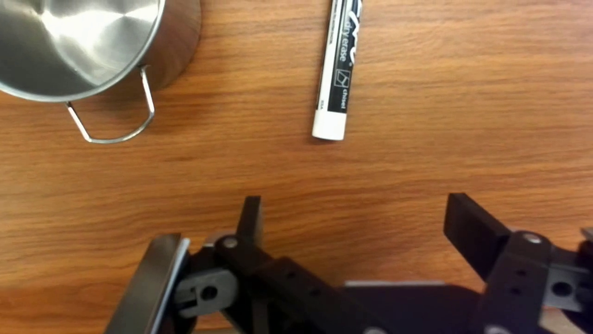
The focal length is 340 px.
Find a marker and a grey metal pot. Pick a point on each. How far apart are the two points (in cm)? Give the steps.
Marker: pixel (344, 15), depth ≈ 19.3 cm
Grey metal pot: pixel (79, 43), depth ≈ 20.1 cm
Difference in the image plane ≈ 15.6 cm
Depth difference = 20.1 - 19.3 = 0.8 cm
Total distance = sqrt(difference in the image plane^2 + depth difference^2) = sqrt(15.6^2 + 0.8^2) = 15.6 cm
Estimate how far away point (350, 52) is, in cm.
19.6
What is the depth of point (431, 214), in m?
0.23
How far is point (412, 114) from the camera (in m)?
0.21
